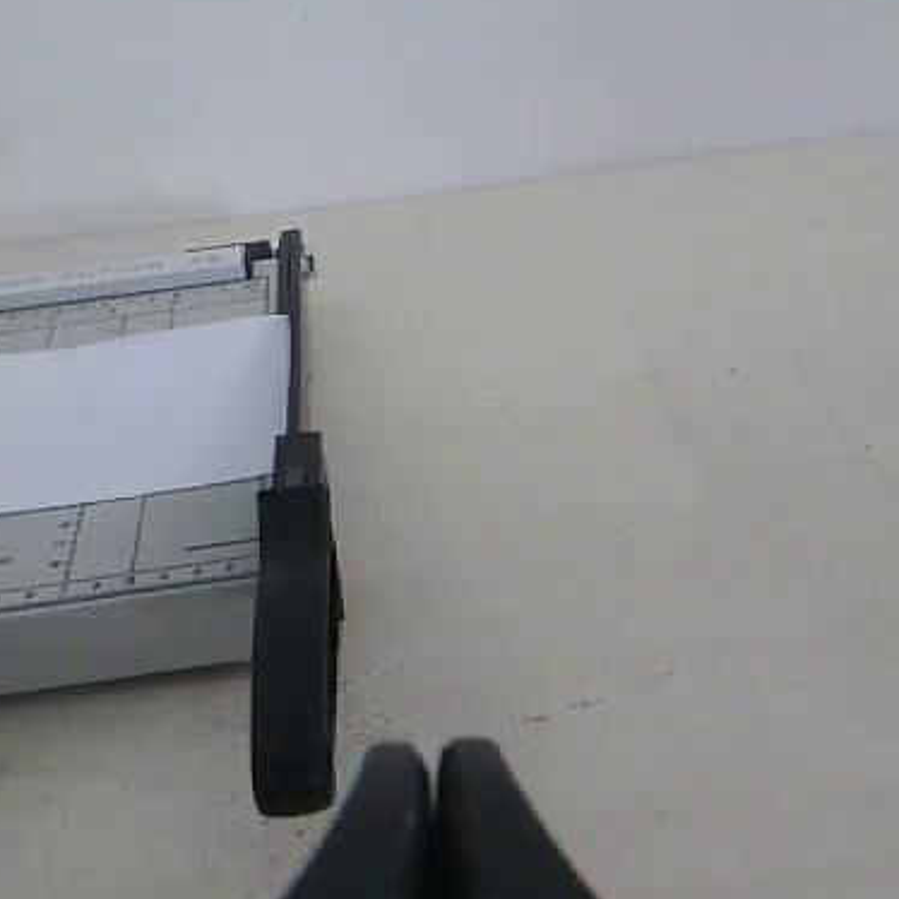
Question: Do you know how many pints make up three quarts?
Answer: Three quarts is six pints.

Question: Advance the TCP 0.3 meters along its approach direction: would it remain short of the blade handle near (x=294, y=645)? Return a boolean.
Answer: False

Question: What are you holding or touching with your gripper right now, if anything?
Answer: My gripper doesn't appear to be holding or touching anything.

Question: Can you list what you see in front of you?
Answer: A paper cutter with a black handle, a white sheet of paper, a pale tabletop, a plain wall and my dark gripper fingers.

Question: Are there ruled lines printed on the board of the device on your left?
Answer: Yes, there are.

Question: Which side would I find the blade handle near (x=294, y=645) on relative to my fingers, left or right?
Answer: Left

